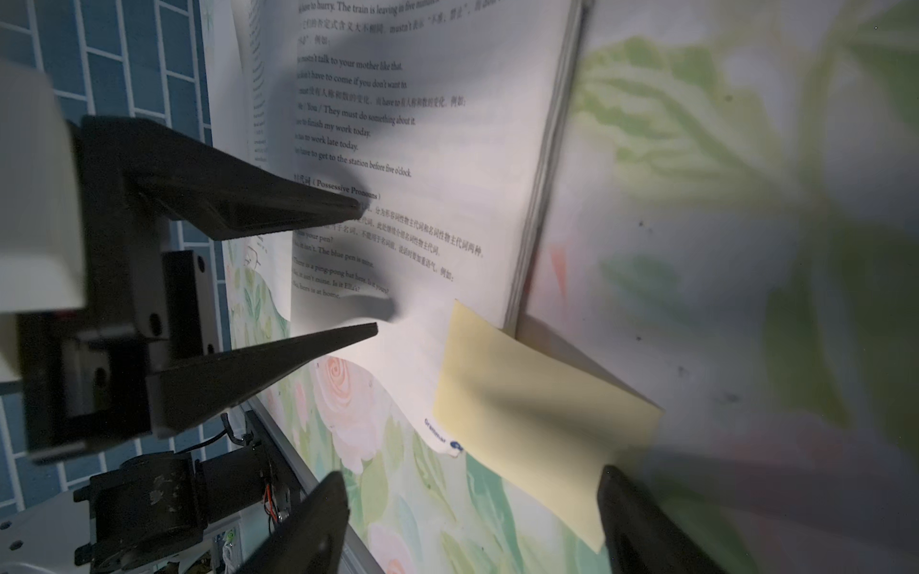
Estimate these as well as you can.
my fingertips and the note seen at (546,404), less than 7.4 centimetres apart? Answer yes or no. Yes
